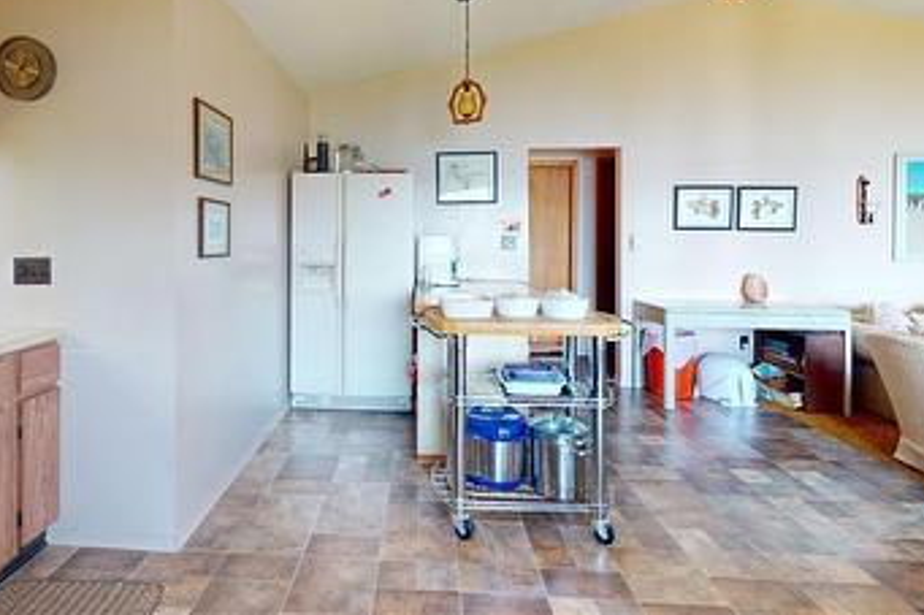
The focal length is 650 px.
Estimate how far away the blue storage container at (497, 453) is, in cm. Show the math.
Edges: (497, 406), (497, 491)
Actual size ≈ 38.5 cm
Size in the image = 491 - 406 = 85 px
Distance = focal length × actual size / size in the image = 650 × 38.5 / 85 = 294.4 cm
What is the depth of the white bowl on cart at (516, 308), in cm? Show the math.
Edges: (493, 306), (539, 306)
Actual size ≈ 20.6 cm
Size in the image = 539 - 493 = 46 px
Distance = focal length × actual size / size in the image = 650 × 20.6 / 46 = 291.1 cm
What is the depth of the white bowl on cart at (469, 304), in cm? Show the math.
Edges: (438, 305), (493, 305)
Actual size ≈ 24.2 cm
Size in the image = 493 - 438 = 55 px
Distance = focal length × actual size / size in the image = 650 × 24.2 / 55 = 286.0 cm
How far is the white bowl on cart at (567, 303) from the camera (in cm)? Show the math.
Edges: (540, 305), (589, 305)
Actual size ≈ 21.7 cm
Size in the image = 589 - 540 = 49 px
Distance = focal length × actual size / size in the image = 650 × 21.7 / 49 = 287.9 cm
